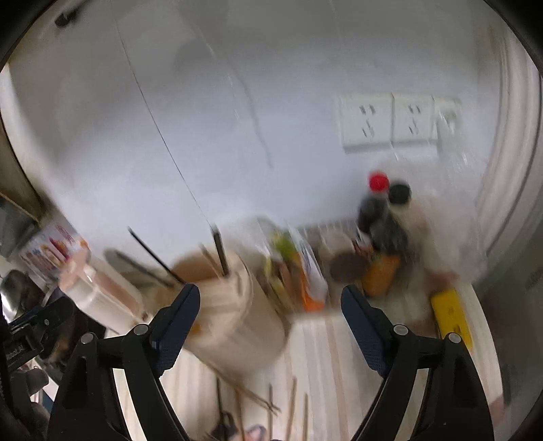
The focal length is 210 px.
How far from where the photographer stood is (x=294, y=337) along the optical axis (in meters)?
0.356

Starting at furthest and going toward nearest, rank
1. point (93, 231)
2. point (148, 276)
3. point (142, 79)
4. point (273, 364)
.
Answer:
point (148, 276) → point (93, 231) → point (273, 364) → point (142, 79)

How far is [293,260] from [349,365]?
0.706 ft

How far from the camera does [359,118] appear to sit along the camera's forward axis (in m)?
0.256

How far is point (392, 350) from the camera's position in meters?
0.062

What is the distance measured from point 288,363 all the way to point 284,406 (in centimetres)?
8.5

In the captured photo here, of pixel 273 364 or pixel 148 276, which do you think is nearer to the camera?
pixel 273 364

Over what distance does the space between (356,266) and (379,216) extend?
0.277ft

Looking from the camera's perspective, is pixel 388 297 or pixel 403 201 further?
pixel 388 297

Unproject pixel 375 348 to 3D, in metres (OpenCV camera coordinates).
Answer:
(0.042, 0.047, 0.067)

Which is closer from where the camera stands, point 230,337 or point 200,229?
point 230,337

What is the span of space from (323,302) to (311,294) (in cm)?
2.2

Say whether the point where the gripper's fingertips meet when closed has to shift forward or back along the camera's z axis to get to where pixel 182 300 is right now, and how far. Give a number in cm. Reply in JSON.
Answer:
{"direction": "back", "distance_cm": 3.8}

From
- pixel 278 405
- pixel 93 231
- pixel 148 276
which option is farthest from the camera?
pixel 148 276

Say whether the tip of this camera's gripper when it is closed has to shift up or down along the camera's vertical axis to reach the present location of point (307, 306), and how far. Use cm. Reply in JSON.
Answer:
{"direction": "down", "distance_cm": 9.3}

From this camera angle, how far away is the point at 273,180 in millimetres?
331

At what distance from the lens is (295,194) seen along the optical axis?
352 mm

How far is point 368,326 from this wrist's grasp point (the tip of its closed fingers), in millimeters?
67

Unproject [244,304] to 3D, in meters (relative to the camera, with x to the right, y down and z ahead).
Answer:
(-0.028, 0.078, 0.210)

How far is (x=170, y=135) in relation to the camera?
0.262 meters

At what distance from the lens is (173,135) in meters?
0.262

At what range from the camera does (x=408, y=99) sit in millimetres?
224

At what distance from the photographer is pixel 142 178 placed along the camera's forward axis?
30.5 centimetres

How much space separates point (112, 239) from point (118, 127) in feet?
0.953

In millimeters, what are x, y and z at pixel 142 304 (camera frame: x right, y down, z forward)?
(-332, 191, 440)

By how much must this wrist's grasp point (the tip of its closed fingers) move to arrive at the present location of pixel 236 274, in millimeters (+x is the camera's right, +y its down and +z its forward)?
(-43, 15, 111)

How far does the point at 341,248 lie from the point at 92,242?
613 millimetres
